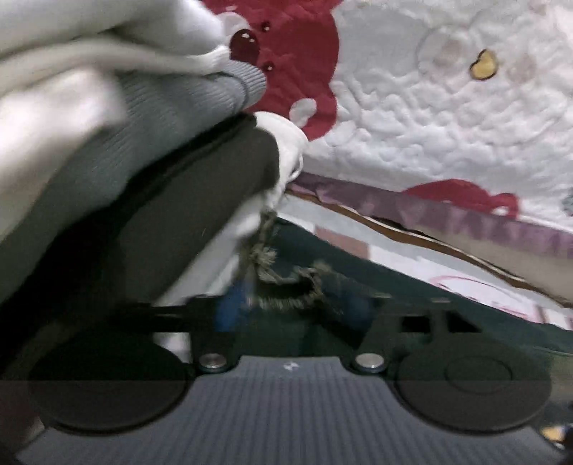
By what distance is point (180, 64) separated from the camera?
109 millimetres

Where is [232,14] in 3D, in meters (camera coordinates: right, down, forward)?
(-0.064, -0.233, 0.227)

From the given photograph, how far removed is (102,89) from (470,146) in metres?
0.334

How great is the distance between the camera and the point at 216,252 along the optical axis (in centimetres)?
18.9

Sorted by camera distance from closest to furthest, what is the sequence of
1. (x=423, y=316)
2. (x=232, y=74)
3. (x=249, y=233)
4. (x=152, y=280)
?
1. (x=423, y=316)
2. (x=152, y=280)
3. (x=232, y=74)
4. (x=249, y=233)

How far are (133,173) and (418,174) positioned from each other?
28.9cm

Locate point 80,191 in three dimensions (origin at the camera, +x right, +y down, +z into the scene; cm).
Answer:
(-7.9, -1.2, 7.7)

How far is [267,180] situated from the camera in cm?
22.1

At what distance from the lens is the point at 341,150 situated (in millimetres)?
293

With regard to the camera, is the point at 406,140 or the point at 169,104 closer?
the point at 169,104

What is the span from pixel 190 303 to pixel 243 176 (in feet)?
0.369

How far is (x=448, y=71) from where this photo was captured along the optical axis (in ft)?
0.707

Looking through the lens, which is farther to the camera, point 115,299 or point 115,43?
point 115,299

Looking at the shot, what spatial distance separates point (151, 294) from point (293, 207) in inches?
8.46

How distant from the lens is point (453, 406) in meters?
0.039

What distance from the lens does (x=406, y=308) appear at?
8.6cm

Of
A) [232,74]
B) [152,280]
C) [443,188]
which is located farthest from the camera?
[443,188]

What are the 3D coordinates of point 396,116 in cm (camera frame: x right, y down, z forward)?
(11.8, -11.6, 26.2)

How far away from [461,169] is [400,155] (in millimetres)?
82

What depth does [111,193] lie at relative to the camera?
0.098 metres

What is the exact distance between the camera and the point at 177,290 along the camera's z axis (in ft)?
0.491

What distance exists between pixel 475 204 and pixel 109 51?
1.268ft

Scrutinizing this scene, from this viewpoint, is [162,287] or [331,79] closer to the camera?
[162,287]
